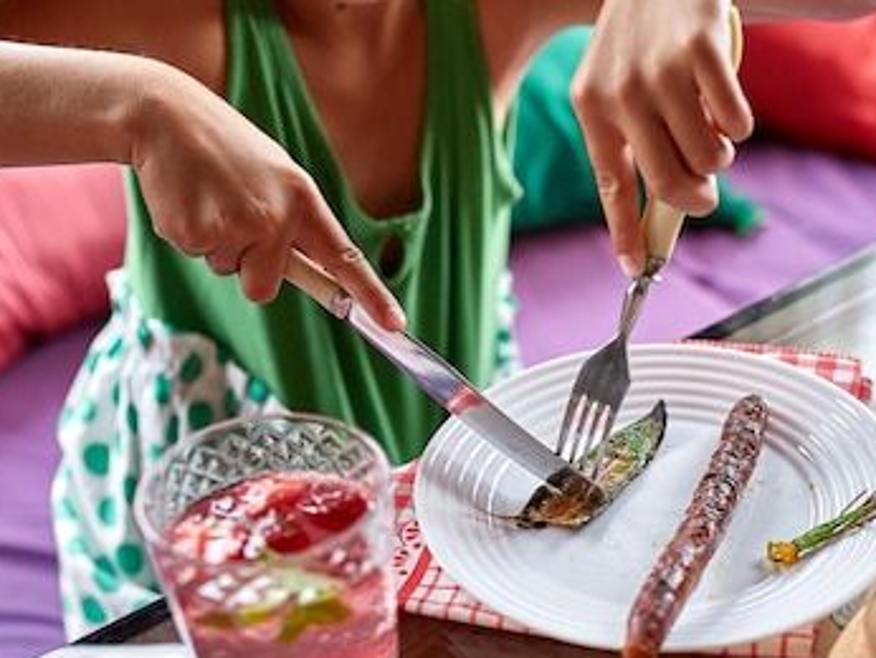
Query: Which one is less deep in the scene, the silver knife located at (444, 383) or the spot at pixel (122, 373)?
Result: the silver knife located at (444, 383)
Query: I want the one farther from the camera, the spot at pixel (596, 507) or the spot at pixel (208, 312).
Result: the spot at pixel (208, 312)
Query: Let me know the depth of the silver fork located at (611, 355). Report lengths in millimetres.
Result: 1058 millimetres
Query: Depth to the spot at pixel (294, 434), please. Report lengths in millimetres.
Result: 931 millimetres
